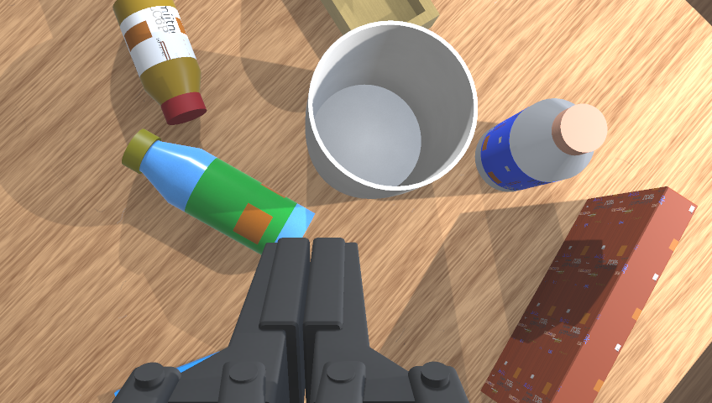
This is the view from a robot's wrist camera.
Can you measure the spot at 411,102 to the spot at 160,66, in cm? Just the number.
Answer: 18.8
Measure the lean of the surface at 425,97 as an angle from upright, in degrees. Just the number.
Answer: 3
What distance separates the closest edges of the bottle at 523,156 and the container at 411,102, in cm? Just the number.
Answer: 3.8
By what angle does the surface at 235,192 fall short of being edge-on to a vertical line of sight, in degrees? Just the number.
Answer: 73
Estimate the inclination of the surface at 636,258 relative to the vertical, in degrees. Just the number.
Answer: 90
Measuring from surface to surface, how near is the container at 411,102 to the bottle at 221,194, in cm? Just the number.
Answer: 2.4
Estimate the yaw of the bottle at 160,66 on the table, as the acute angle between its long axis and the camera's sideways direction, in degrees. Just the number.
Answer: 68
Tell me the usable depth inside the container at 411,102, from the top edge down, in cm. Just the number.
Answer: 12.3
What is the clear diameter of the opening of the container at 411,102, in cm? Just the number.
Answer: 9.7
